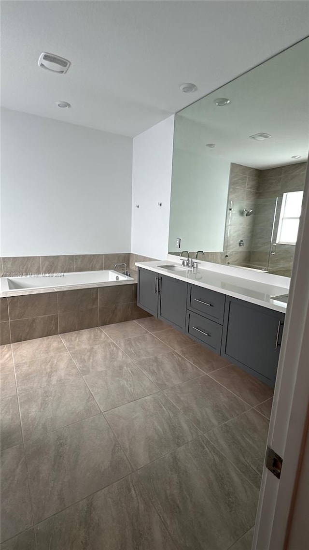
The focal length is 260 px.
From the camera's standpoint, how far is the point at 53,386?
220 cm

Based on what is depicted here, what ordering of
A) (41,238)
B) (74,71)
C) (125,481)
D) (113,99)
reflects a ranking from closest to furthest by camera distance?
(125,481) → (74,71) → (113,99) → (41,238)

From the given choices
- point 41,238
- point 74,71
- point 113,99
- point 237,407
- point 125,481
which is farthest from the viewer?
point 41,238

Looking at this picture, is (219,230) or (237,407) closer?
(237,407)

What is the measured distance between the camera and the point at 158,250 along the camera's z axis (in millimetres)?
3891

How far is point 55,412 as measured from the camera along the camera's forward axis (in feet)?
6.23

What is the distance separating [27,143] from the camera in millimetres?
3508

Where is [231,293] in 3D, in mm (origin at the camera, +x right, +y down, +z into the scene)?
(612, 148, 2070)

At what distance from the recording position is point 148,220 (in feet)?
13.3

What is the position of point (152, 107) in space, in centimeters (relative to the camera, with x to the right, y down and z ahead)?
(-2, -199, 309)

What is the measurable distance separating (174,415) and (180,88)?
9.85 ft

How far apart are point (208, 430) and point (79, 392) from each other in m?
1.05

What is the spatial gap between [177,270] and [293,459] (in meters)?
2.78

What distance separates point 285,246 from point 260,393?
4.14 feet

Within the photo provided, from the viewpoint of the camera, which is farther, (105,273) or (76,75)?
(105,273)

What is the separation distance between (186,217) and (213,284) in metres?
1.39

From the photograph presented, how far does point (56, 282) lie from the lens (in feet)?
12.8

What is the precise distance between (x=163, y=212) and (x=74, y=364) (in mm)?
2280

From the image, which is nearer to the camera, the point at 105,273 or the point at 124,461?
the point at 124,461

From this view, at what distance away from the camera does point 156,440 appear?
5.57 ft

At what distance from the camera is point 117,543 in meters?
1.15

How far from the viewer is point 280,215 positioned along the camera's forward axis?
231 cm

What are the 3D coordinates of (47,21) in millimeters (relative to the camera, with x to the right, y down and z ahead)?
(-759, -1793, 1849)
